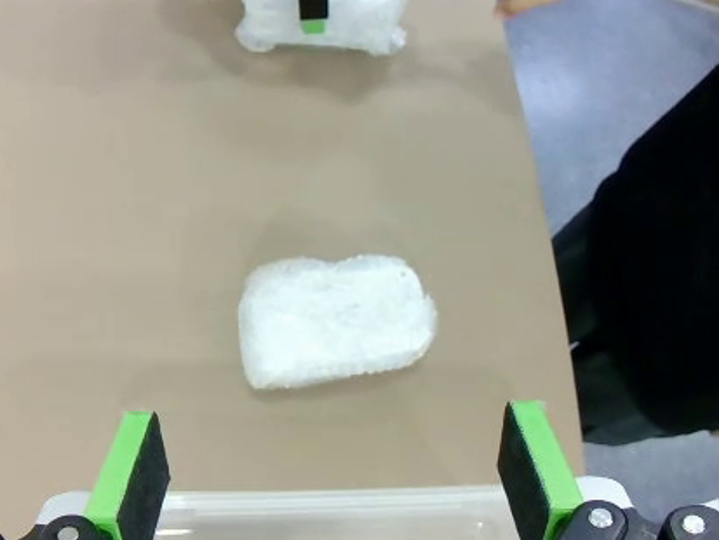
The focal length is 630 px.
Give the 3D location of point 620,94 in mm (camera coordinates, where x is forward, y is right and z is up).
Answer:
(1998, 901, 588)

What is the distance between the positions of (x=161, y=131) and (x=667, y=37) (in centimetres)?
229.5

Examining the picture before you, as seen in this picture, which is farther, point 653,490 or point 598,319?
point 653,490

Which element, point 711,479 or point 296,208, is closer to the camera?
point 296,208

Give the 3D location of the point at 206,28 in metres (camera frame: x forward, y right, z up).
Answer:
(0.620, -0.159, 0.252)

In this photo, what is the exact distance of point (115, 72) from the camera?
22.86 inches

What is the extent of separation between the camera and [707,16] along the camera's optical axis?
2343 millimetres

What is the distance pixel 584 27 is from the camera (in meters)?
2.072

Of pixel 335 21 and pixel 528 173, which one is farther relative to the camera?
pixel 528 173

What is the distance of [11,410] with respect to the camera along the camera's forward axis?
45.3 centimetres

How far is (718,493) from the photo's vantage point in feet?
5.096

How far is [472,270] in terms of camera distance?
582 mm

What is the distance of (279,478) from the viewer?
1.583 ft

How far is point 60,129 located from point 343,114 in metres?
0.278

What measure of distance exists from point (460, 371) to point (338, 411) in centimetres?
11.3

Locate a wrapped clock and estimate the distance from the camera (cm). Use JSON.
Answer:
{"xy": [338, 321], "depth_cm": 47.0}

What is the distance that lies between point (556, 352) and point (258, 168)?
324 millimetres

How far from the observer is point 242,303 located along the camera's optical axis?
1.558 feet
